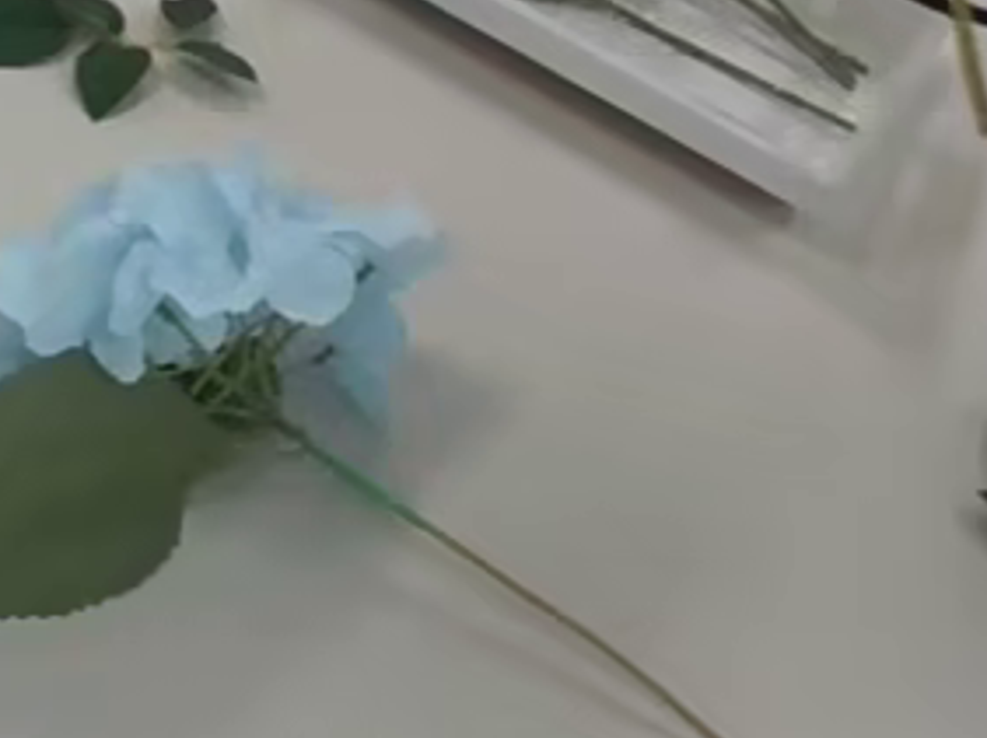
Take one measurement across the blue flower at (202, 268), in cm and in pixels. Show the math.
True span: about 6.2 cm
Edges: (195, 361), (211, 166)
Apparent span = sqrt((211 - 195)^2 + (361 - 166)^2) = 196 px
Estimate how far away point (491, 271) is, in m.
0.61
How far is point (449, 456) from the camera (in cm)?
51.3
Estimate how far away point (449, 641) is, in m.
0.45
